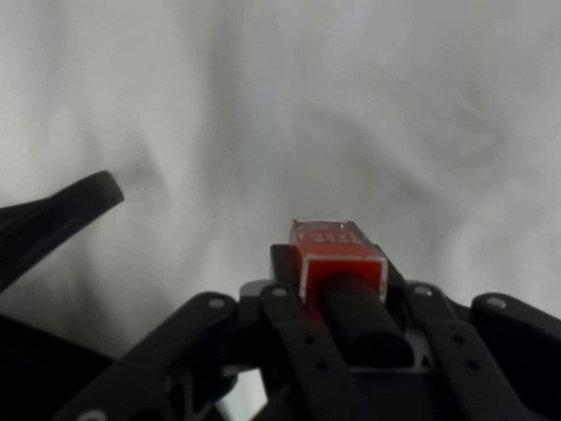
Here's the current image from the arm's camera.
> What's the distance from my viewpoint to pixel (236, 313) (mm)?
120 mm.
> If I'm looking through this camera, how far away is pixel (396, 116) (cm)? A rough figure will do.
21 cm.
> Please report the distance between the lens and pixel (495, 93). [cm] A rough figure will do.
20 cm.
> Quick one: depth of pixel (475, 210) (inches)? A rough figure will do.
9 in.
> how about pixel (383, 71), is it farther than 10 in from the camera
No.
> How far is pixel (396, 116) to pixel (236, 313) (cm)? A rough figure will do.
13 cm.
